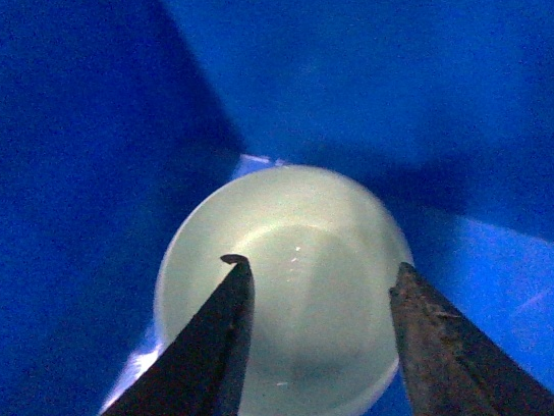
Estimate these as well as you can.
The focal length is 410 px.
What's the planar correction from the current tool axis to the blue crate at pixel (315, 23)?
It's 4 millimetres right and 36 millimetres up.
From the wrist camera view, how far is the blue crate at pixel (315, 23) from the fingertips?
Something like 146 millimetres.
